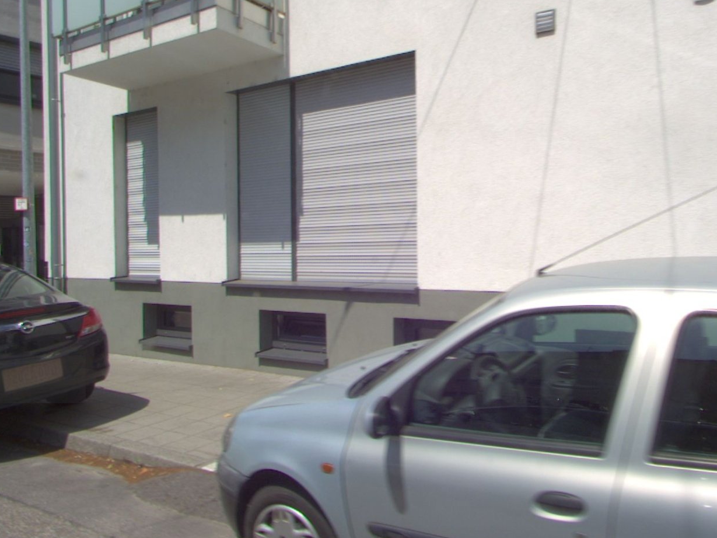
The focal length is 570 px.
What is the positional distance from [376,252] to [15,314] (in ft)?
10.9

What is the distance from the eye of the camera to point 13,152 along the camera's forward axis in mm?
14615

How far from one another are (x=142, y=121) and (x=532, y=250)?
21.2ft

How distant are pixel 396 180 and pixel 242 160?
2475 mm

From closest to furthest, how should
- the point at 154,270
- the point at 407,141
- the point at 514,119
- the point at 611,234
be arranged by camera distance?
the point at 611,234, the point at 514,119, the point at 407,141, the point at 154,270

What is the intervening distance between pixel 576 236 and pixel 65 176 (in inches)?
333

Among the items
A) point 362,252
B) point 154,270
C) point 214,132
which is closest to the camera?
point 362,252

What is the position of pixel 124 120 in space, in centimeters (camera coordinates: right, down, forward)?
(-351, -217, 923)

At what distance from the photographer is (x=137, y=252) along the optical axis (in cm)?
917

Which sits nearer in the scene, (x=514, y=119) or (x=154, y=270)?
(x=514, y=119)

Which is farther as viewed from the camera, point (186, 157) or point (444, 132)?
point (186, 157)

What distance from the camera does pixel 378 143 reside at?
639cm

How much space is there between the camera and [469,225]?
556 centimetres

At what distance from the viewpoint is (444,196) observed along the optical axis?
5703mm

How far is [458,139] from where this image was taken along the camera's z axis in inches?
219

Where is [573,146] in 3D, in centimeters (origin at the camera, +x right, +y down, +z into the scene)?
(191, -105, 488)

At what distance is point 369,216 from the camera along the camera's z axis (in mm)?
6501

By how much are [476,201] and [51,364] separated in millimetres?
3937

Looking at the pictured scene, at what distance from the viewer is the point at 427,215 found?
19.2 ft

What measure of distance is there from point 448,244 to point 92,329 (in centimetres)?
338

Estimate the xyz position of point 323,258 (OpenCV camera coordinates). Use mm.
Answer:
(-398, -128, 6940)

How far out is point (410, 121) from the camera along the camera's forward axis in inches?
241

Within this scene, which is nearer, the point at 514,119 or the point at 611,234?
the point at 611,234
